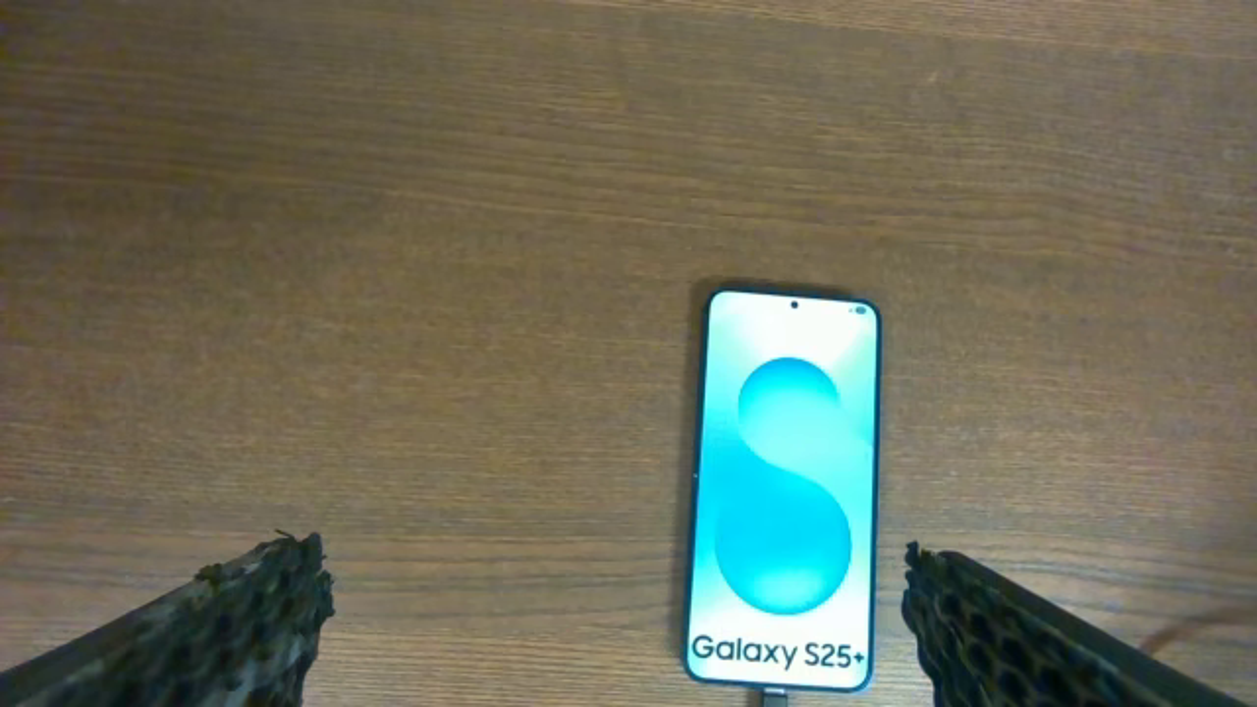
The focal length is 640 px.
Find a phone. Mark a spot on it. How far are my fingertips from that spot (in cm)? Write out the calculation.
Where the fingertips would meet: at (623, 580), depth ~ 9.5 cm
Phone: at (782, 533), depth ~ 25.8 cm
Forward = object depth - fingertip depth = 25.8 - 9.5 = 16.3 cm
Right of the fingertips ~ 6.3 cm
Down from the fingertips ~ 3.9 cm
Total distance = sqrt(forward**2 + right**2 + down**2) = sqrt(16.3**2 + 6.3**2 + 3.9**2) = 17.9 cm
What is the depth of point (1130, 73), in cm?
31.1
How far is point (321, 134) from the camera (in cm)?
28.2
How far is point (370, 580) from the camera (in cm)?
25.4
